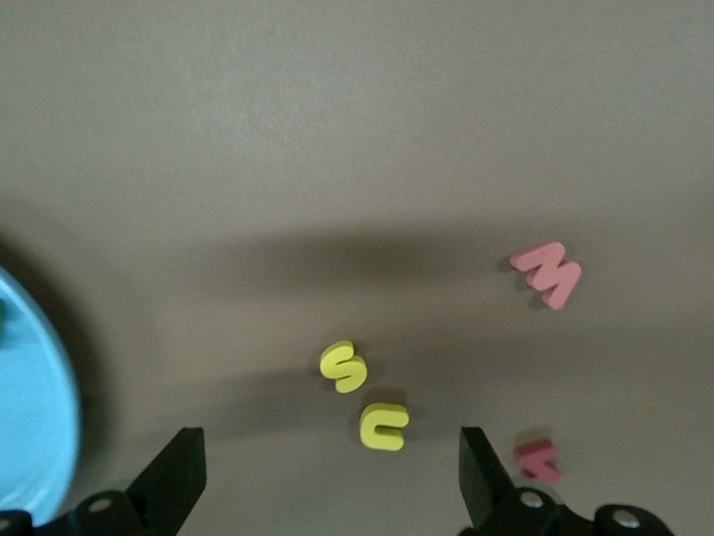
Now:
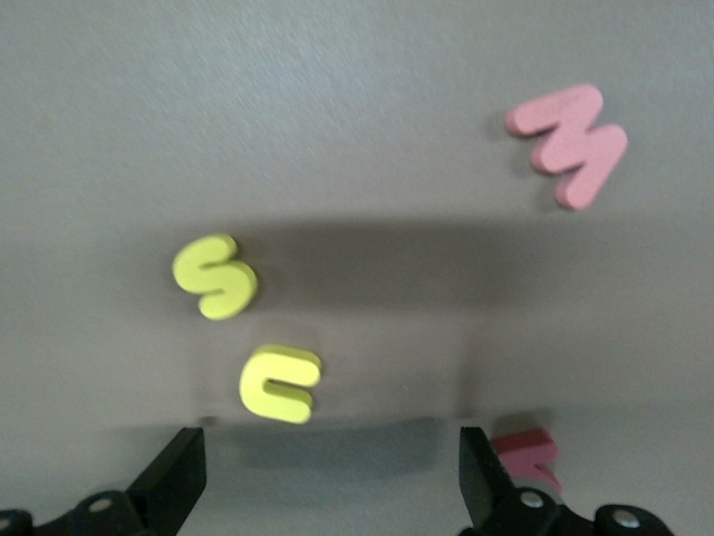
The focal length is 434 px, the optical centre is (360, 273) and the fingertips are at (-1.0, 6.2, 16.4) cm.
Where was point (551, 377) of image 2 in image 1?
[550, 406]
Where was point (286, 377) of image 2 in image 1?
[388, 423]
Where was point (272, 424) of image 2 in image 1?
[380, 453]
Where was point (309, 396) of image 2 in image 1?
[402, 433]
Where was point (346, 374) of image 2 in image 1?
[423, 417]
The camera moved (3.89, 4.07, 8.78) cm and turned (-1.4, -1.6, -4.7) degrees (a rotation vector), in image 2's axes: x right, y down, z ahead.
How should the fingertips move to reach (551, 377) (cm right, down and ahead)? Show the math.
In image 1: (550, 406)
Lens distortion: small
Without the rotation = (550, 406) rotated by (1.4, 1.6, 4.7) degrees = (552, 412)
Disparity in y = 412 − 377 = 35 px
Pixels from centre = 412 − 273 = 139 px
Depth = (focal length × move down − pixels from centre × move ahead) / disparity = (434 × 4.07 − 139 × 8.78) / 35 = (1766.38 − 1220.42) / 35 = 545.96 / 35 = 15.6 cm
Right of the camera = (x − centre x) × depth / focal length = (551 − 360) × 15.6 / 434 = 6.9 cm
Down from the camera = (y − centre y) × depth / focal length = (377 − 273) × 15.6 / 434 = 3.7 cm
Offset = (right, down, depth) − fingertips = (6.9, 3.7, 15.6) − (-1.0, 6.2, 16.4) = (7.9, -2.5, -0.8) cm
Between the fingers? no
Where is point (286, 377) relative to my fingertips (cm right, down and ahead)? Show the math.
In image 1: (388, 423)
Lens distortion: small
Without the rotation = (388, 423) rotated by (1.4, 1.6, 4.7) degrees = (388, 414)
Disparity in x = 388 − 286 = 102 px
Pixels from centre = 388 − 360 = 28 px
Depth = (focal length × move right − pixels from centre × move ahead) / disparity = (434 × 3.89 − 28 × 8.78) / 102 = (1688.26 − 245.84) / 102 = 1442.42 / 102 = 14.1 cm
Right of the camera = (x − centre x) × depth / focal length = (286 − 360) × 14.1 / 434 = -2.4 cm
Down from the camera = (y − centre y) × depth / focal length = (377 − 273) × 14.1 / 434 = 3.4 cm
Offset = (right, down, depth) − fingertips = (-2.4, 3.4, 14.1) − (-1.0, 6.2, 16.4) = (-1.4, -2.8, -2.3) cm
Between the fingers? no
